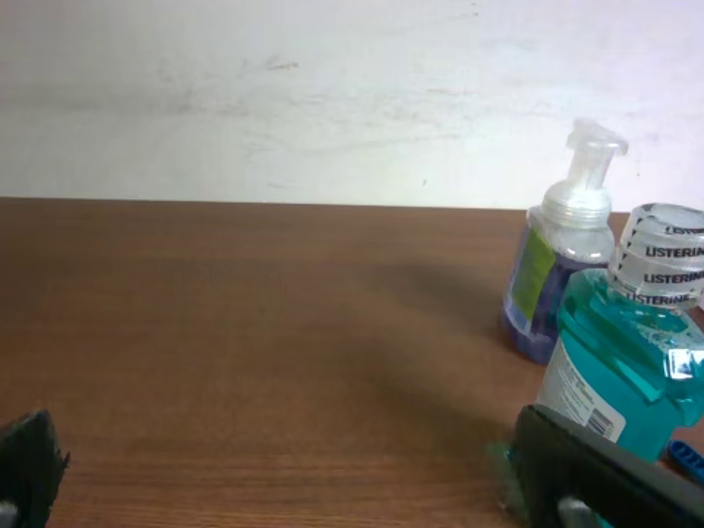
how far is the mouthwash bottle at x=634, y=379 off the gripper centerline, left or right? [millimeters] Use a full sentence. To line the gripper up with the mouthwash bottle at x=634, y=379, it needs to move 146 mm right.
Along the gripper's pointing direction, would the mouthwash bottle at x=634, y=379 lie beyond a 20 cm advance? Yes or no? No
